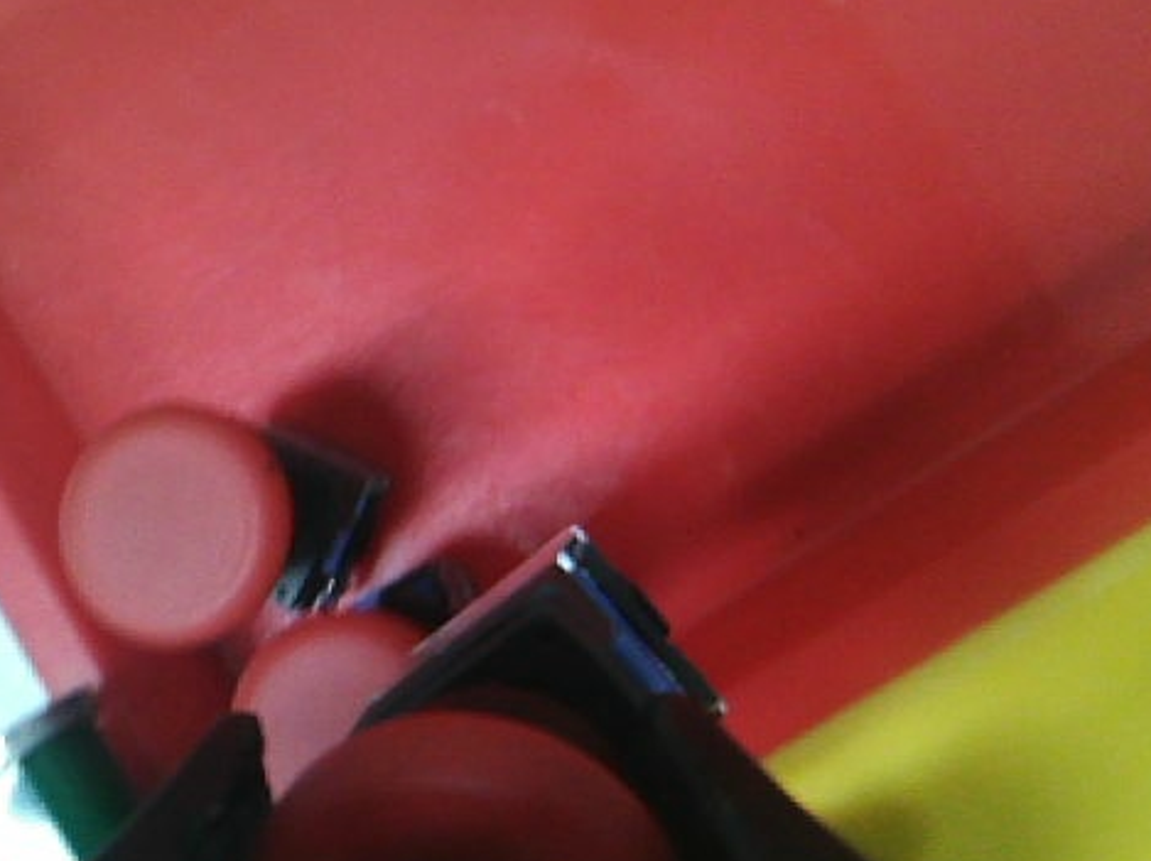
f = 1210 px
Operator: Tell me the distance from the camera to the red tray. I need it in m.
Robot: 0.250
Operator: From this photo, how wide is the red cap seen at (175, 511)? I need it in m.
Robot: 0.037
